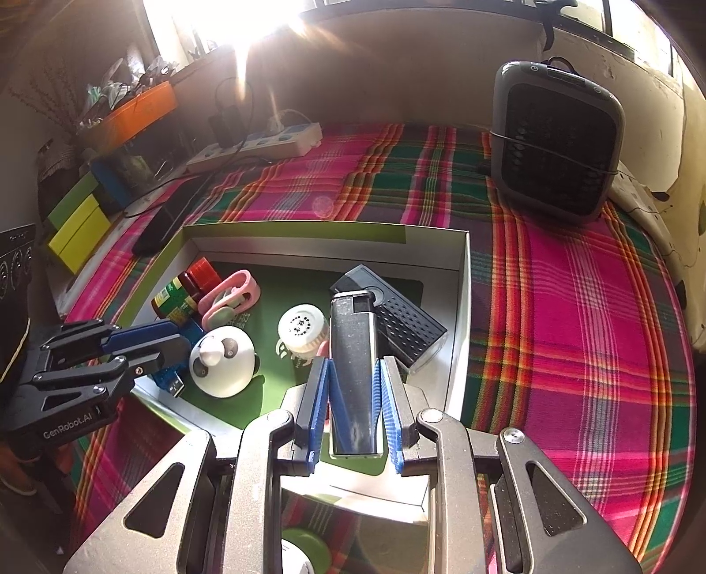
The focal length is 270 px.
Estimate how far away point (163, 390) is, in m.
0.151
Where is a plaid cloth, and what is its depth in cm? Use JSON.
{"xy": [540, 379], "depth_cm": 11.8}
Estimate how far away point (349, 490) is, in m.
0.106
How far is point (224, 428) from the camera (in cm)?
13.2
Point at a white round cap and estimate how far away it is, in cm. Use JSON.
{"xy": [302, 327], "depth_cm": 14.2}
